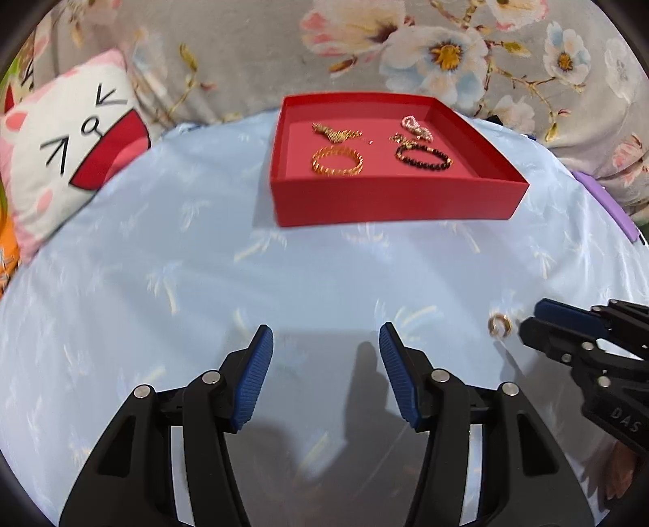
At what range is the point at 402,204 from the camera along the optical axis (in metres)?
0.192

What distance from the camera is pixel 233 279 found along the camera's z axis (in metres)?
0.167

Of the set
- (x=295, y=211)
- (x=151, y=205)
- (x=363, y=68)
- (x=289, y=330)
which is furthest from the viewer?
(x=363, y=68)

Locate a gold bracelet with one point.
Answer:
[337,161]

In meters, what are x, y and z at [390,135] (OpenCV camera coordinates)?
(0.093, -0.180, 0.310)

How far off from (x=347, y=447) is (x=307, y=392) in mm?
36

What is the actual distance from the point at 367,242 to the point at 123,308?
201mm

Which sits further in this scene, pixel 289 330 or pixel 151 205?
pixel 151 205

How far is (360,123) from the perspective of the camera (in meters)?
0.334

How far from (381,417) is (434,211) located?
0.550 feet

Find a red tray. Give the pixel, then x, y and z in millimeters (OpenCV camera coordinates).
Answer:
[398,199], at (58, -51, 187)

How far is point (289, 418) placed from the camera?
0.350ft

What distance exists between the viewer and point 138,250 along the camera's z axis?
19.0cm

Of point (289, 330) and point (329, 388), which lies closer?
point (329, 388)

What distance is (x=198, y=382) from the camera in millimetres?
69

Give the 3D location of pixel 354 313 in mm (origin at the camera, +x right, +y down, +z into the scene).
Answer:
(18, 30, 149)

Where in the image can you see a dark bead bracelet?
(424,157)

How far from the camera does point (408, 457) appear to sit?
9.0cm

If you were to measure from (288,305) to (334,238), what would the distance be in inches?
2.70

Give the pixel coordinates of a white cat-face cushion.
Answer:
[69, 154]

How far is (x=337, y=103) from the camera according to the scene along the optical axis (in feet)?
1.053
